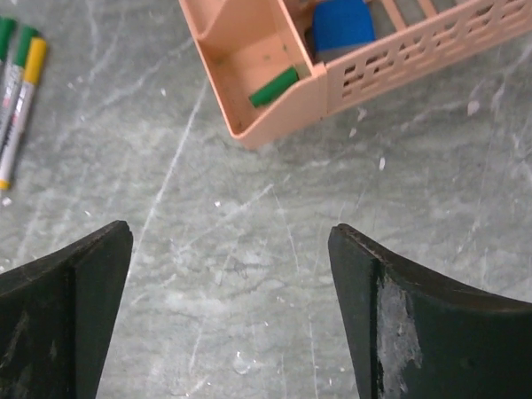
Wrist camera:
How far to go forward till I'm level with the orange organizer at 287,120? about 12.6 centimetres
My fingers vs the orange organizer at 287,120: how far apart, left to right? 3.5 centimetres right
